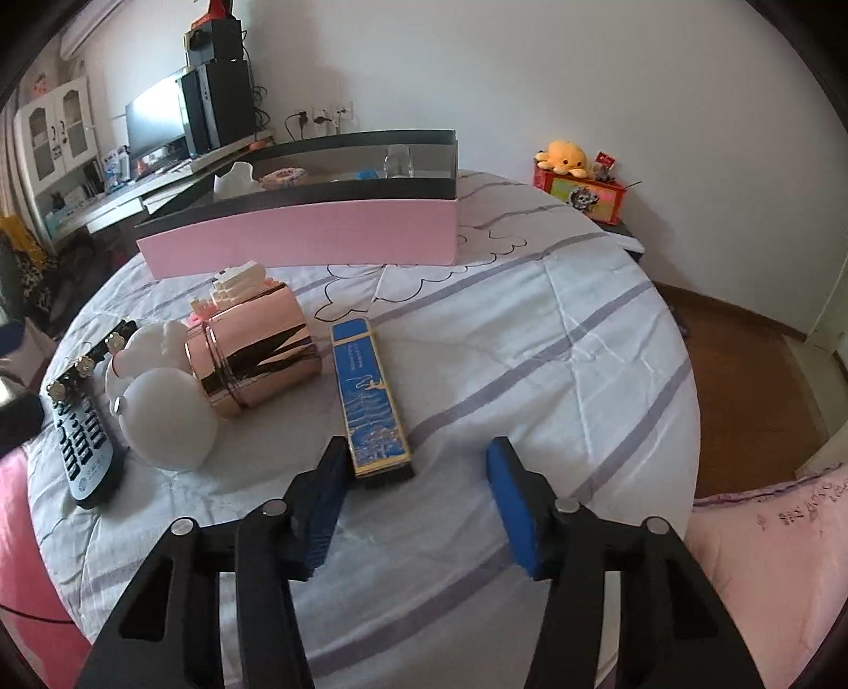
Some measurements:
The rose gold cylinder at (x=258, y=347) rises 1.4 in from the table.
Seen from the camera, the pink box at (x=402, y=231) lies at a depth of 7.5 in.
